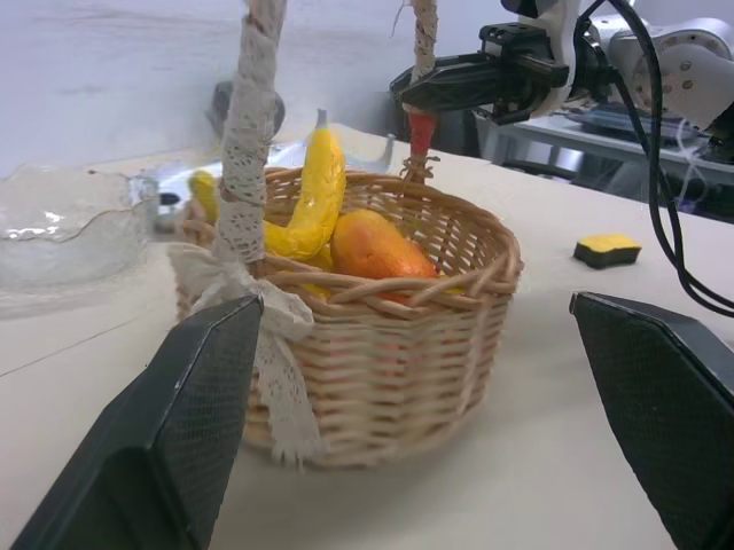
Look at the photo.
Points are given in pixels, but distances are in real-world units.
the spot at (595, 33) / the spot at (328, 16) distance = 697 mm.
less depth (the spot at (444, 312) vs the spot at (483, 213)) = The spot at (444, 312).
the spot at (595, 33) depth estimate = 286 mm.
